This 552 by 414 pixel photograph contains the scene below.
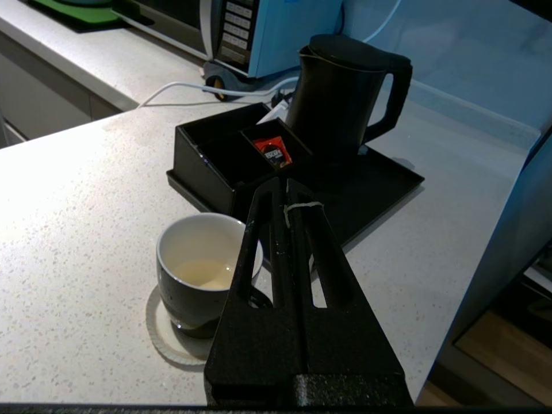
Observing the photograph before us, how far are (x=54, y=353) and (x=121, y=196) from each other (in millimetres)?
218

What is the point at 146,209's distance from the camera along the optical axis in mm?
472

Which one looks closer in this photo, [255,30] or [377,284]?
[377,284]

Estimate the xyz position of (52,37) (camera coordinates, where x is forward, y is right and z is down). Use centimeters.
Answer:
(83.7, -51.9, -39.3)

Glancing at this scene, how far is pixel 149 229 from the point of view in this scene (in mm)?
446

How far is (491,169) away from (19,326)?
2.629 feet

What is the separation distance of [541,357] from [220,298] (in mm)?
1709

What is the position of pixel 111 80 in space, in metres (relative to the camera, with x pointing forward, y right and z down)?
(0.730, -0.328, -0.252)

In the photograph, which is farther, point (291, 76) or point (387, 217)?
point (291, 76)

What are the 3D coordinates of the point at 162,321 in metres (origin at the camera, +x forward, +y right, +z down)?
(0.357, -0.111, 0.112)

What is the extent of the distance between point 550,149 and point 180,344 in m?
0.892

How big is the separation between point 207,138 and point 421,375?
0.374 m

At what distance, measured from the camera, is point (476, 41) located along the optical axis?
848 mm

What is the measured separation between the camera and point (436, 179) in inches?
26.78

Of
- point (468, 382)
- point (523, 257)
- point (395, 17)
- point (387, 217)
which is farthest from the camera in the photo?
point (468, 382)

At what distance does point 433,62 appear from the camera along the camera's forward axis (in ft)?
2.983

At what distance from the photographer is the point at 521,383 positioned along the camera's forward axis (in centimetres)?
139.6

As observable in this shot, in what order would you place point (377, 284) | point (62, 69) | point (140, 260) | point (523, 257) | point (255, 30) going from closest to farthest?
1. point (140, 260)
2. point (377, 284)
3. point (255, 30)
4. point (62, 69)
5. point (523, 257)

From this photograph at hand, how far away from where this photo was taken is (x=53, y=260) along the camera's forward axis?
1.257 ft

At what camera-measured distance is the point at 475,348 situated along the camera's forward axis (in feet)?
4.749

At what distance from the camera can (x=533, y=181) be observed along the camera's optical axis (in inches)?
35.27

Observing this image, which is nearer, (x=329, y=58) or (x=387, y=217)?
(x=329, y=58)

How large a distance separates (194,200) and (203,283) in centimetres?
17.6
